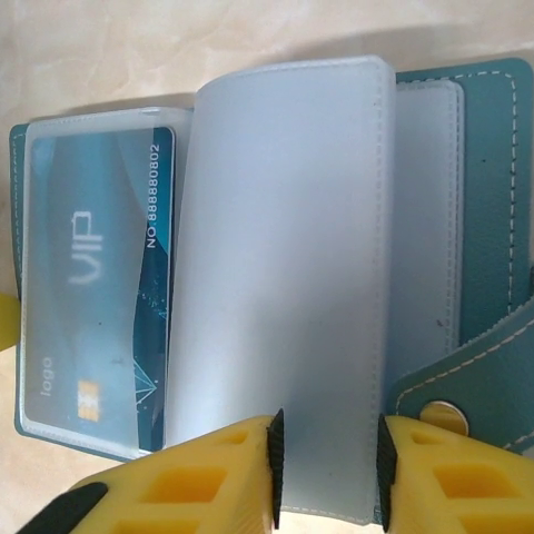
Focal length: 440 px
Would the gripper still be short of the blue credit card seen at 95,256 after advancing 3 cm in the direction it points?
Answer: Yes.
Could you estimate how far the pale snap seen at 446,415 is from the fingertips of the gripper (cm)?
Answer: 2.5
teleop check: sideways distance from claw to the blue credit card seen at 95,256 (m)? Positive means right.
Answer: -0.064
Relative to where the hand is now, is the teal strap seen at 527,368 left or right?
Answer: right
